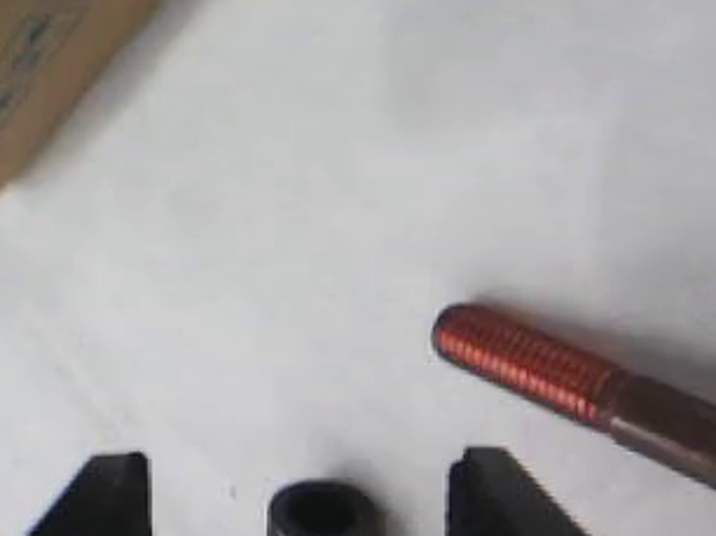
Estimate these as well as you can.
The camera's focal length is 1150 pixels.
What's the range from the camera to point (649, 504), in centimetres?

15.7 centimetres

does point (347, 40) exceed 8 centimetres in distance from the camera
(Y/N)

Y

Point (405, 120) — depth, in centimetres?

16.5 centimetres

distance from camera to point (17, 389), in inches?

9.3 inches

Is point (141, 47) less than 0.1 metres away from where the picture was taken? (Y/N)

N

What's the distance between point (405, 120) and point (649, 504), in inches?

2.4 inches

